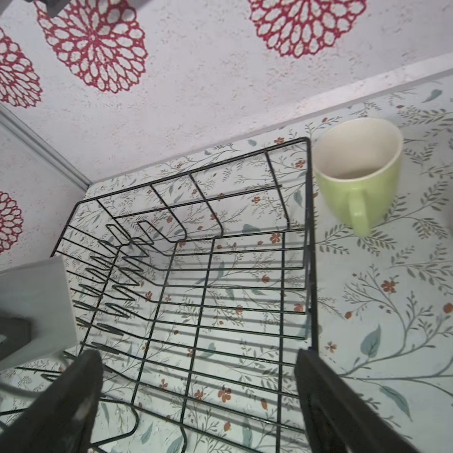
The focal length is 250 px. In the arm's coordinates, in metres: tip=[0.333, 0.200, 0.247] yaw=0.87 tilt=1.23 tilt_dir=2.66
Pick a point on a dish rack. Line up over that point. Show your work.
Dish rack: at (188, 252)
Going straight down, the gripper lands at: (326, 422)
Gap right in the image ≈ -0.161 m
Gap up in the image ≈ 0.232 m
Image right, in the arm's axes = (cos(yaw), sin(yaw)) = (cos(0.87), sin(0.87)) = (0.645, 0.764)
Image up, in the arm's axes = (-sin(yaw), cos(yaw)) = (-0.764, 0.645)
Move = gap right · image right + gap up · image up = -0.161 · (0.645, 0.764) + 0.232 · (-0.764, 0.645) = (-0.281, 0.027) m
New position = tip + move = (0.333, 0.200) + (-0.281, 0.027) = (0.052, 0.227) m
Length of the move = √((-0.281)² + 0.027²) = 0.282 m
Already lined up (within 0.02 m)? 0.282 ≥ 0.02, so no
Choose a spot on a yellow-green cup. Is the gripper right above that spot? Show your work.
Yellow-green cup: at (356, 153)
Going straight down, the gripper lands at: (326, 422)
Gap right in the image ≈ 0.118 m
Gap up in the image ≈ 0.231 m
Image right, in the arm's axes = (cos(yaw), sin(yaw)) = (cos(0.87), sin(0.87)) = (0.645, 0.764)
Image up, in the arm's axes = (-sin(yaw), cos(yaw)) = (-0.764, 0.645)
Move = gap right · image right + gap up · image up = 0.118 · (0.645, 0.764) + 0.231 · (-0.764, 0.645) = (-0.100, 0.239) m
New position = tip + move = (0.333, 0.200) + (-0.100, 0.239) = (0.233, 0.439) m
Length of the move = √((-0.100)² + 0.239²) = 0.259 m
Lined up (within 0.02 m)? 0.259 ≥ 0.02, so no
